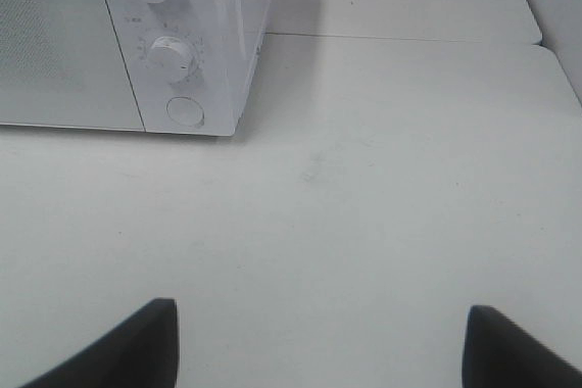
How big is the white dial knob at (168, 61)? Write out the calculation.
Physical size ≈ 3.6 cm
Endpoints: (160, 73), (185, 42)
Size in pixels = √((185 - 160)² + (73 - 42)²) = 40 px
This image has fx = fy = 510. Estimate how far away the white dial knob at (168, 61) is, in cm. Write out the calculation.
Depth = focal length × physical size / size in pixels = 510 × 3.6 / 40 = 45.9 cm
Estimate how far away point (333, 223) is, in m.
0.468
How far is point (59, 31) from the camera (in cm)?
44.7
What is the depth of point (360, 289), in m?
0.420
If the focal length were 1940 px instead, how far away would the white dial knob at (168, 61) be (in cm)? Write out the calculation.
Depth = focal length × physical size / size in pixels = 1940 × 3.6 / 40 = 174.6 cm
